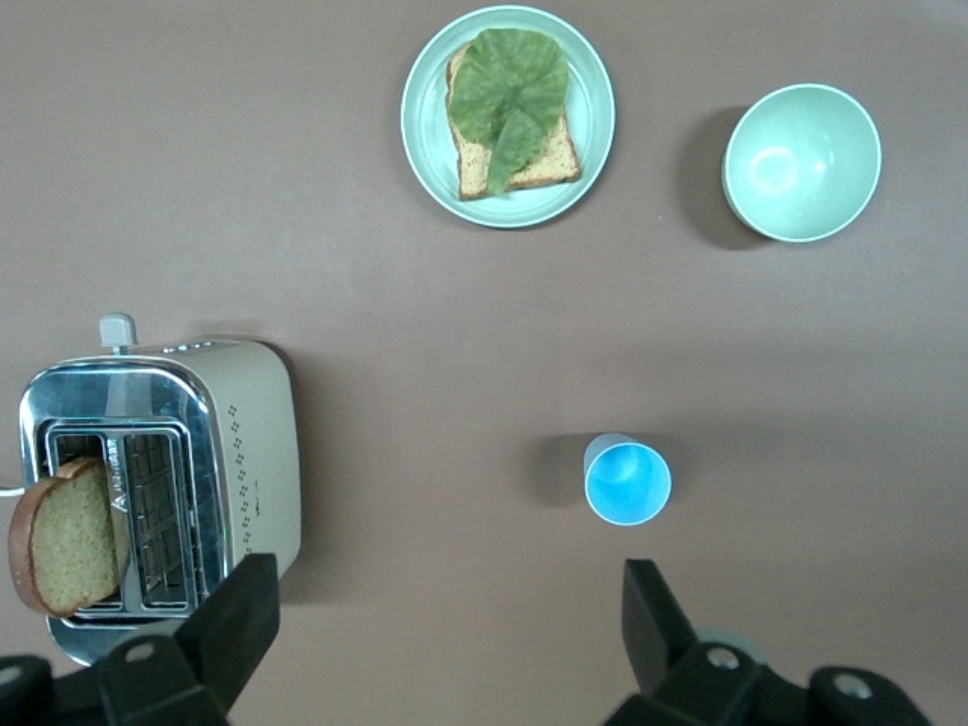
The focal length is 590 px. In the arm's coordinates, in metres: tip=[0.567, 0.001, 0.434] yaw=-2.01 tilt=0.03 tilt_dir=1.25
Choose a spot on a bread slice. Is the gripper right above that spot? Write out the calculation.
Bread slice: pixel (62, 533)
Going straight down, the gripper lands at: (493, 390)
Error right in the image ≈ -0.308 m
Error up in the image ≈ -0.073 m
Image right, in the arm's axes = (cos(yaw), sin(yaw)) = (cos(-2.01), sin(-2.01)) = (-0.425, -0.905)
Image up, in the arm's axes = (-sin(yaw), cos(yaw)) = (0.905, -0.425)
Move = error right × image right + error up × image up = -0.308 × (-0.425, -0.905) + (-0.073) × (0.905, -0.425) = (0.065, 0.310) m
Target = tip + move = (0.567, 0.001) + (0.065, 0.310) = (0.632, 0.311) m
Length of the move = √(0.065² + 0.310²) = 0.317 m
Lined up (within 0.02 m)? 0.317 ≥ 0.02, so no
